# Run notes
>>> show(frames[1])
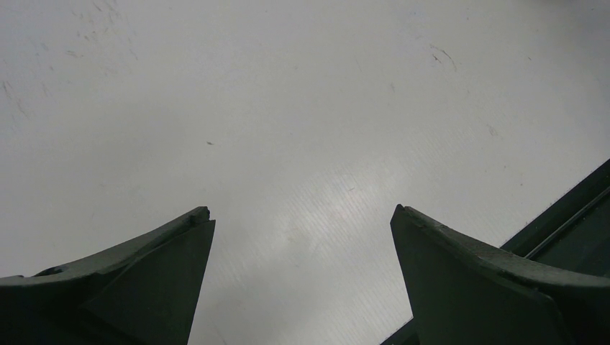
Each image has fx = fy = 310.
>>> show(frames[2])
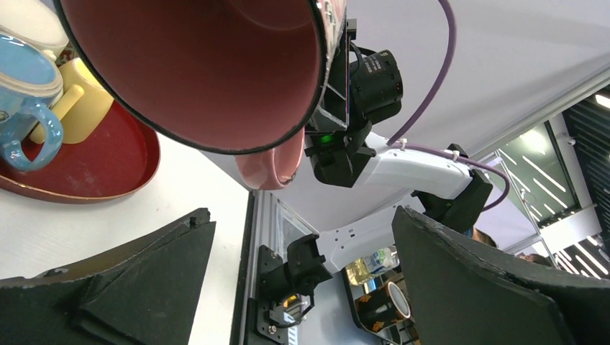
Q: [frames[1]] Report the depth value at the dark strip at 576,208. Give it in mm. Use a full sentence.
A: The dark strip at 576,208 sits 386 millimeters from the camera.
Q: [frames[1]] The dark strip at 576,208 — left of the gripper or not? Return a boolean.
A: False
